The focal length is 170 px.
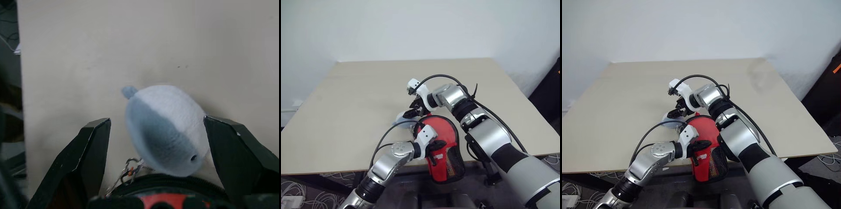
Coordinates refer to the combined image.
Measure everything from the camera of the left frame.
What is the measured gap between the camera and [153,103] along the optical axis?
12.4 cm

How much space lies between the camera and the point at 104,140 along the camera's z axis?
92mm

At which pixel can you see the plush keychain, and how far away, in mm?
(165,128), 118 mm

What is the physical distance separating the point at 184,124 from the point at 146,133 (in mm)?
27

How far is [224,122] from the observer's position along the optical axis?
3.24 inches

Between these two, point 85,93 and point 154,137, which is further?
point 85,93

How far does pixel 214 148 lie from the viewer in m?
0.090

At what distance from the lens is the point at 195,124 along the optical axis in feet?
0.388

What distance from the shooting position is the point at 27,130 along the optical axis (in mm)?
229

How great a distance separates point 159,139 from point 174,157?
0.62 inches

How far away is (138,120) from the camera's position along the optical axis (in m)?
0.127

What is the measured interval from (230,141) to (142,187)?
0.107m

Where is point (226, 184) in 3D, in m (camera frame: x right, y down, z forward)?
(0.041, 0.037, 0.077)

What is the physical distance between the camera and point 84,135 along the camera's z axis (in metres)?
0.075

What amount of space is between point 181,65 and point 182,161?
129 millimetres

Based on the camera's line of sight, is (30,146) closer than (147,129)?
No

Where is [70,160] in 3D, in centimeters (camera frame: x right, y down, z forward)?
(-2.4, 2.1, 6.3)

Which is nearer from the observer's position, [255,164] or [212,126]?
[255,164]
